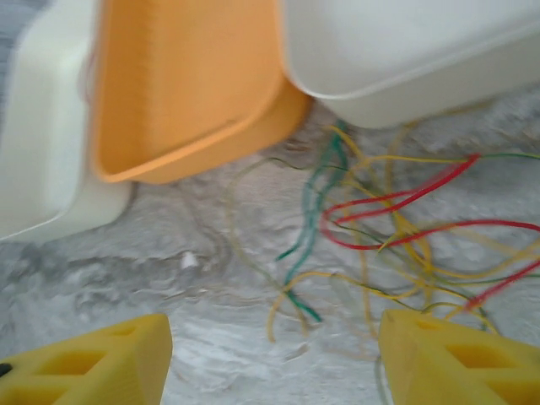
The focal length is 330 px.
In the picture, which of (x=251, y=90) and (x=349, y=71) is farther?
(x=251, y=90)

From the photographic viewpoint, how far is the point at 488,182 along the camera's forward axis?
212 mm

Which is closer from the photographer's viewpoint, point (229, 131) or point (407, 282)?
point (407, 282)

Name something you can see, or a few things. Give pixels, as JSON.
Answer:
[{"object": "tangled cables", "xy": [380, 228]}]

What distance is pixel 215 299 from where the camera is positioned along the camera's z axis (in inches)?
12.42

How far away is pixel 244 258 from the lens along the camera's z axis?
307 millimetres

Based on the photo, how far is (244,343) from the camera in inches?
11.36

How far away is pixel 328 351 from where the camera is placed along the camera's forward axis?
247 mm

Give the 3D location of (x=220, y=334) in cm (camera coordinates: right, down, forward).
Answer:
(-4.7, 12.2, 30.4)

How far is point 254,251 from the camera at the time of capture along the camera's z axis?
30.3 cm

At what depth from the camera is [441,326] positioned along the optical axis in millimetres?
77

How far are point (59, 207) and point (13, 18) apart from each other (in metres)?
0.313

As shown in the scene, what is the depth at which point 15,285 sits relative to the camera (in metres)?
0.557

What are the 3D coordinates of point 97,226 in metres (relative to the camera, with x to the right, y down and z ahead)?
(-0.228, 0.031, 0.430)

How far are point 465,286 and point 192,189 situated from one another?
270mm

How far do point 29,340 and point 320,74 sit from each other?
0.559m

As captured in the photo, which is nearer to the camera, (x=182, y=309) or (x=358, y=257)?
(x=358, y=257)

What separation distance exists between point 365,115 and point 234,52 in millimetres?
203
